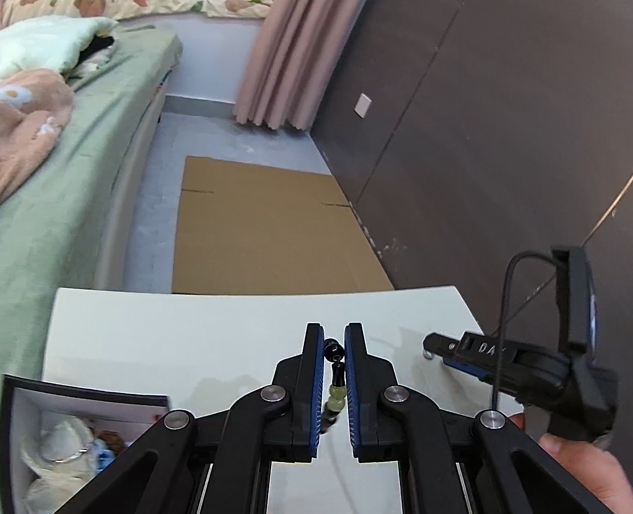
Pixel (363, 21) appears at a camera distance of 46.4in.
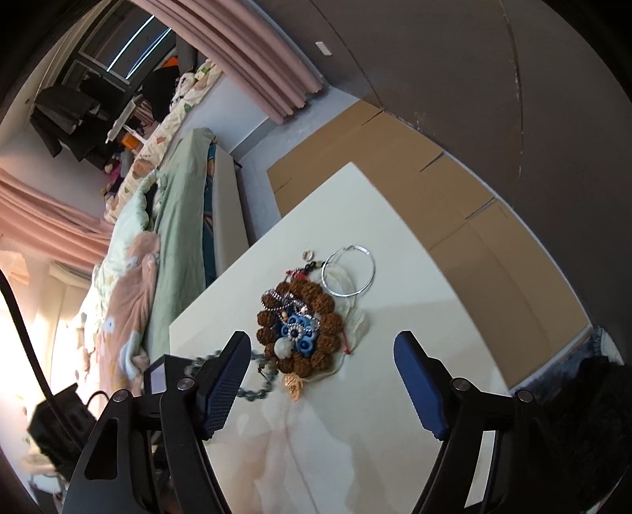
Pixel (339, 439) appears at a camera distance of 6.8in.
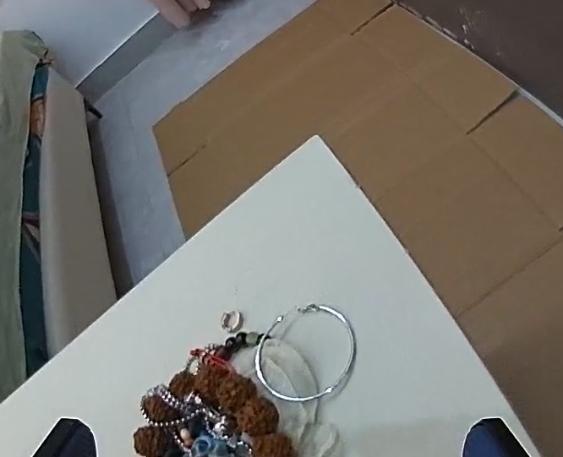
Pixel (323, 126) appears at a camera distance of 39.6in.
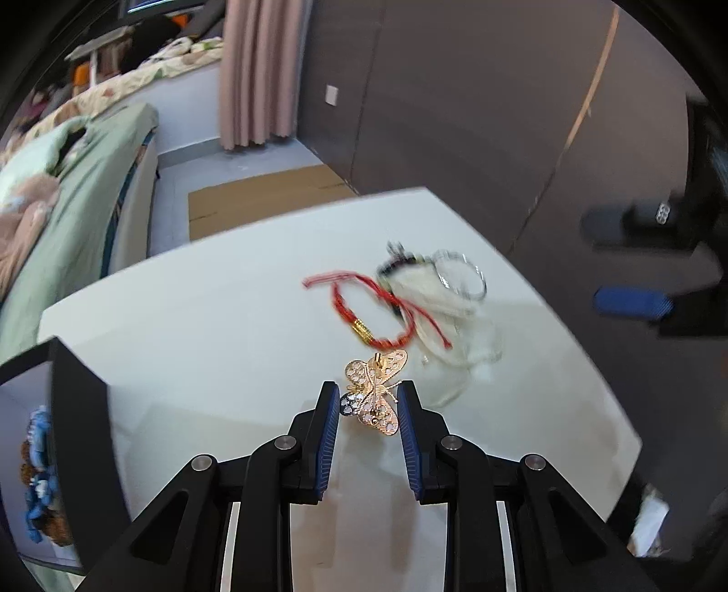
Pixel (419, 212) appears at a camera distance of 10.4in.
